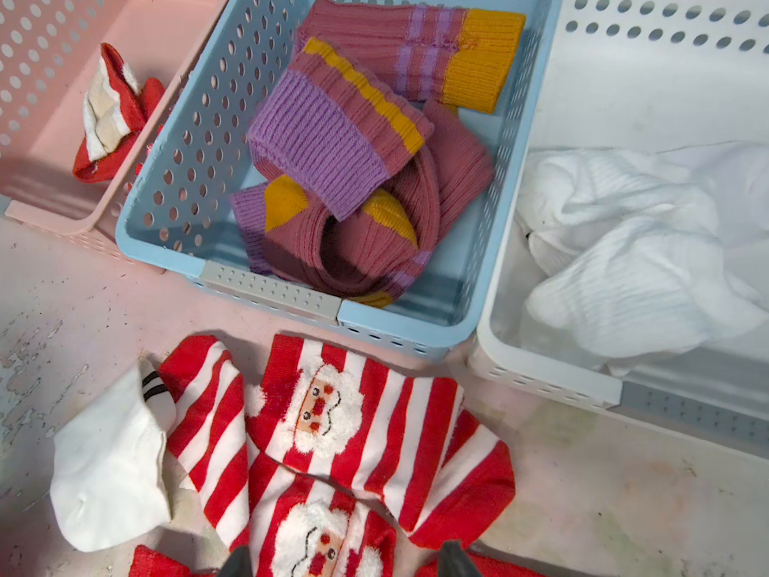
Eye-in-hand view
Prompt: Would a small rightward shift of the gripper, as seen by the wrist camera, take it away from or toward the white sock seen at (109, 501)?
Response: away from

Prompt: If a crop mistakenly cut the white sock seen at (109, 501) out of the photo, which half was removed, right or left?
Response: left

